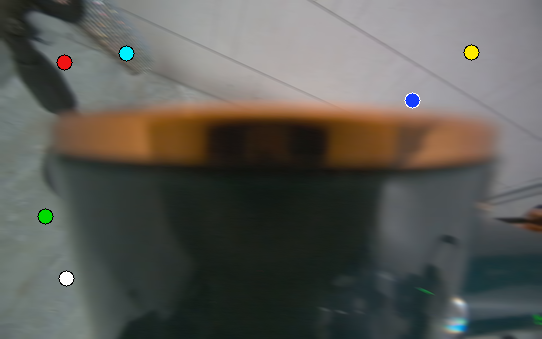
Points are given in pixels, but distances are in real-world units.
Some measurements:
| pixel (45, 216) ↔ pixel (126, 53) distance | 19.1 centimeters |
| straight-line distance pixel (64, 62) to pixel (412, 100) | 60.8 centimeters |
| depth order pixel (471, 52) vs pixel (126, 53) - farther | pixel (471, 52) |
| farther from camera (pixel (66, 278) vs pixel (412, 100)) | pixel (412, 100) |
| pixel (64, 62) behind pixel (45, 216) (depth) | 7.7 centimeters |
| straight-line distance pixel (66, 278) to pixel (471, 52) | 61.1 centimeters |
